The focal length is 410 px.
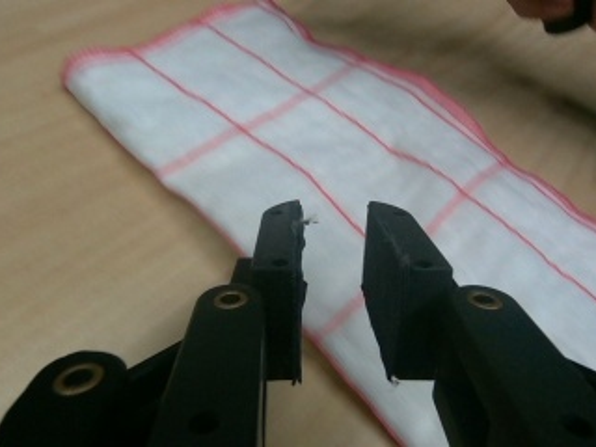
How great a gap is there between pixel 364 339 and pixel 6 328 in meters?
0.12

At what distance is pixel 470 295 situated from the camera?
7.1 cm

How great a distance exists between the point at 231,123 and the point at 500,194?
0.13m

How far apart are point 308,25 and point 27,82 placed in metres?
0.17

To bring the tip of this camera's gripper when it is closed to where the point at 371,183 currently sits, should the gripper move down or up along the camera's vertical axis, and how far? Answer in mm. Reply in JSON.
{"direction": "up", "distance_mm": 26}

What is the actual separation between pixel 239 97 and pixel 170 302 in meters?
0.12

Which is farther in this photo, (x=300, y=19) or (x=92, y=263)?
(x=300, y=19)

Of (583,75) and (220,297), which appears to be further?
(583,75)

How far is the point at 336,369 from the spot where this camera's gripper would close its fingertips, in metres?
0.05

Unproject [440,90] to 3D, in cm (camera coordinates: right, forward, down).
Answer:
(8.3, 23.4, -7.7)

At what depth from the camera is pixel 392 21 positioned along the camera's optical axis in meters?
0.27

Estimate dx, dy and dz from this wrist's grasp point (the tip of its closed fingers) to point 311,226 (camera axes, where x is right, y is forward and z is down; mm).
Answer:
(-3, 56, -6)

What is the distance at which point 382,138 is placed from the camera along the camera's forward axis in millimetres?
204

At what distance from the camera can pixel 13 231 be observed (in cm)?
15.6

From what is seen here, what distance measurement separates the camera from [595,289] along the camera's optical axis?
0.532 feet

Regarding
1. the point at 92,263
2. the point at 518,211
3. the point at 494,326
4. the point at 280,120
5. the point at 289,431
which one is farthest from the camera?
the point at 280,120

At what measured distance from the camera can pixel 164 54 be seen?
228 millimetres

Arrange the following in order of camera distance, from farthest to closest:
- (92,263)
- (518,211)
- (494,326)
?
(518,211), (92,263), (494,326)

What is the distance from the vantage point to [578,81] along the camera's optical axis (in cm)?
25.2

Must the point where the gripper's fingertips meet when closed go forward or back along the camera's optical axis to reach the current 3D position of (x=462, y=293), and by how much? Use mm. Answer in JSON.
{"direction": "back", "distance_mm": 42}

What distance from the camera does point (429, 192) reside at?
18.6 cm

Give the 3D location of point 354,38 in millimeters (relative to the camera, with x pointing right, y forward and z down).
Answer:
(36, 258, -119)

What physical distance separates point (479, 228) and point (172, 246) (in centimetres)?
13.0

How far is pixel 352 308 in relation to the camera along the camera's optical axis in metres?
0.15

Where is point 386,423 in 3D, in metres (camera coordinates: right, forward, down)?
(0.028, 0.128, 0.064)

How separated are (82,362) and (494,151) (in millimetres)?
206

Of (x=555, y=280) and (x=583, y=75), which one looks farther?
(x=583, y=75)
